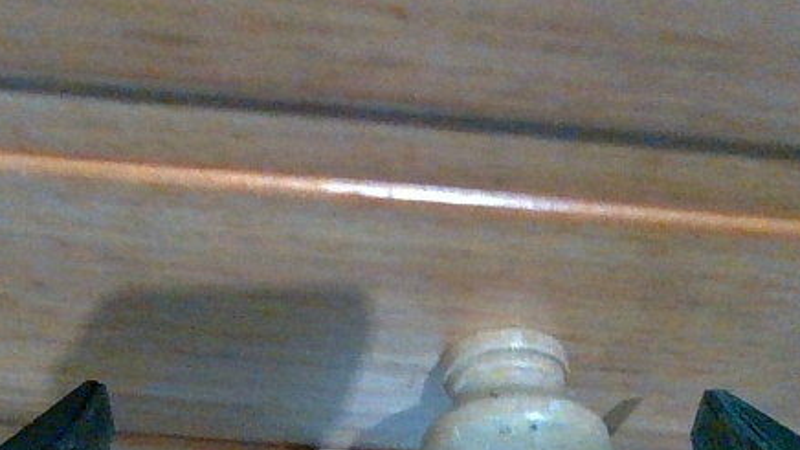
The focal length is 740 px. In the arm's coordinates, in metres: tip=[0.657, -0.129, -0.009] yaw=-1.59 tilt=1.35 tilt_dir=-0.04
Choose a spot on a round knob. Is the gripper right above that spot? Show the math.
Round knob: pixel (514, 423)
Spot straight below the gripper: (399, 414)
Gap right in the picture ≈ 0.012 m
Gap up in the picture ≈ -0.009 m
Picture right, in the arm's axes = (cos(yaw), sin(yaw)) = (cos(-1.59), sin(-1.59)) = (-0.019, -1.000)
Picture up, in the arm's axes = (-sin(yaw), cos(yaw)) = (1.000, -0.019)
Move = gap right × picture right + gap up × picture up = 0.012 × (-0.019, -1.000) + (-0.009) × (1.000, -0.019) = (-0.009, -0.012) m
New position = tip + move = (0.657, -0.129) + (-0.009, -0.012) = (0.648, -0.141) m
Length of the move = √((-0.009)² + (-0.012)²) = 0.015 m
Lined up (within 0.02 m)? 0.015 < 0.02, so yes
